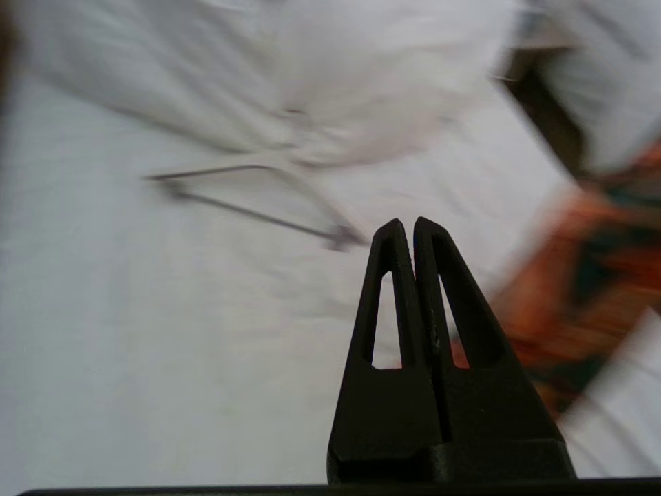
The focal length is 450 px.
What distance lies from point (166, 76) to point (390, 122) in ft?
1.493

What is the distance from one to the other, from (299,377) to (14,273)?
0.499 meters

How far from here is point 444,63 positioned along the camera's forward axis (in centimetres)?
95.2

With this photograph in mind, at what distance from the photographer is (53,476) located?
1.939ft

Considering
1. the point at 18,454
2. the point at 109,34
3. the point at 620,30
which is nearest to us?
the point at 18,454

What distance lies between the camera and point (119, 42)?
0.918 meters

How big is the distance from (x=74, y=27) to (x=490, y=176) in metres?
0.909

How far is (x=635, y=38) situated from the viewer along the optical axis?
4.473 feet

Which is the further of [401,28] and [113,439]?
[401,28]

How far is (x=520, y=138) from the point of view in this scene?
107.5cm

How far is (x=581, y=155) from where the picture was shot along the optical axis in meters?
1.685

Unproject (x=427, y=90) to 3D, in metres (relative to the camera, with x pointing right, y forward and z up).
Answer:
(0.208, 0.941, 0.336)

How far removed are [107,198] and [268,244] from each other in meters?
0.318

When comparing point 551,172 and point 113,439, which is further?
point 551,172

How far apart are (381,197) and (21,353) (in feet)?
2.168

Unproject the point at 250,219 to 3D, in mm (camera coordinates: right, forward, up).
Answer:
(-152, 876, 55)

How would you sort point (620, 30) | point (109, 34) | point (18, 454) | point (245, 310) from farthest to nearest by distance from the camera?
point (620, 30) > point (109, 34) > point (245, 310) > point (18, 454)

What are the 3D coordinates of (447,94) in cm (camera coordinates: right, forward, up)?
(26.0, 98.1, 34.4)

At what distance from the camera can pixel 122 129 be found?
3.243 feet

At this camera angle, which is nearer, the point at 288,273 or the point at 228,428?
the point at 228,428

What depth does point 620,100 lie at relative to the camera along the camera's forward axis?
1285mm

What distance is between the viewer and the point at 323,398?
2.190 ft

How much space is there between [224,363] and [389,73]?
625 mm
